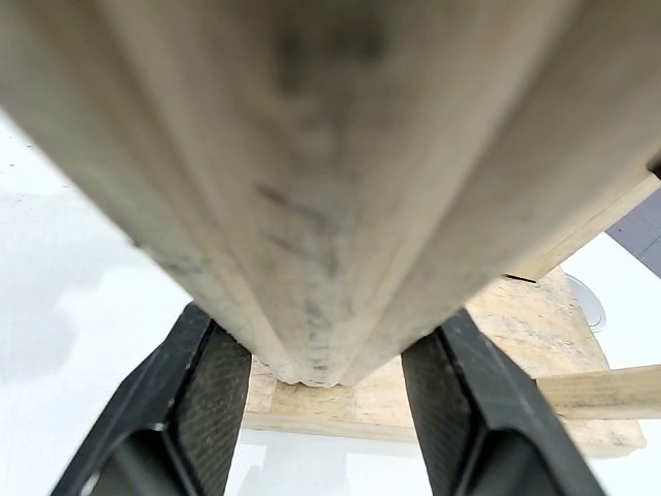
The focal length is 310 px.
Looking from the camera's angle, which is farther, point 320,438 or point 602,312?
point 602,312

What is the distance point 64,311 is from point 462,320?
7.43 inches

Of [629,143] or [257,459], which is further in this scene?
[257,459]

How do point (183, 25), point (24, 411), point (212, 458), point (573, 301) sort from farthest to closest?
1. point (573, 301)
2. point (24, 411)
3. point (212, 458)
4. point (183, 25)

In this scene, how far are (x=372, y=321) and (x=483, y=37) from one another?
0.05 metres

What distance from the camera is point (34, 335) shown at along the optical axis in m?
0.15

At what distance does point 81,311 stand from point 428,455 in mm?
177

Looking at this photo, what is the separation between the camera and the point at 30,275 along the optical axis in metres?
0.17

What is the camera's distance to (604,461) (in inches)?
6.45

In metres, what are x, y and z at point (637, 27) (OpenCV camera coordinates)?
(0.025, -0.020, 0.025)

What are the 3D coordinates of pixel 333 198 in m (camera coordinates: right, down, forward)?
(0.001, -0.009, 0.039)

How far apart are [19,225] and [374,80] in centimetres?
23.9

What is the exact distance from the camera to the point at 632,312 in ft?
0.83

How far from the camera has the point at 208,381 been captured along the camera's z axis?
63mm

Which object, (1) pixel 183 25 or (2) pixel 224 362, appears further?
(2) pixel 224 362

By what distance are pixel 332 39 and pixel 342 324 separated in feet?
0.15

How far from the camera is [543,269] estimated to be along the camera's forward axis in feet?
0.68

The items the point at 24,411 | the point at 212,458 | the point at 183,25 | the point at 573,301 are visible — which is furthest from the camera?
the point at 573,301

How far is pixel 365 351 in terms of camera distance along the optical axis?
0.08m

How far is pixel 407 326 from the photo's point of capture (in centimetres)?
6.4

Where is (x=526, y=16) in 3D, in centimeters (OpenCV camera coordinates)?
(1.6, -2.1, 2.6)

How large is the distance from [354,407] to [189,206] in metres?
0.11

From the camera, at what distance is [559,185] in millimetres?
37
